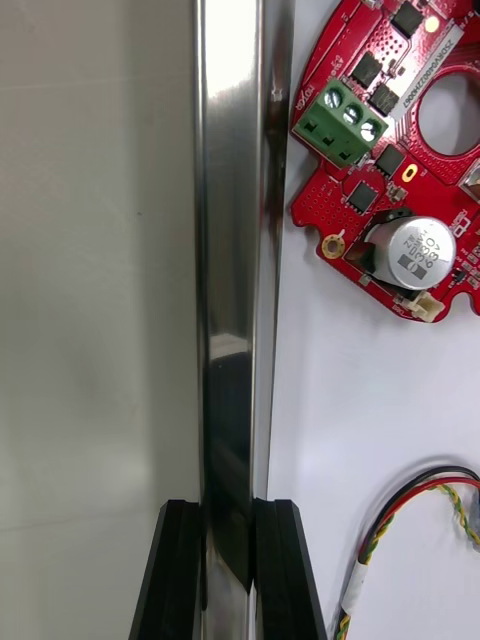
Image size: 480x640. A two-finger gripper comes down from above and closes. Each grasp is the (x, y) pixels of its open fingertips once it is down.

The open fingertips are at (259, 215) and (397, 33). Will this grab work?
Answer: Yes

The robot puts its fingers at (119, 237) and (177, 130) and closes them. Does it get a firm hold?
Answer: No

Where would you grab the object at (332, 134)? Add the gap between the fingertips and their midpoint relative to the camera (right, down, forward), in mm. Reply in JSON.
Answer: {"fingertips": [[293, 193], [370, 67]], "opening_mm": 31, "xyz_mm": [22, -42, 88]}

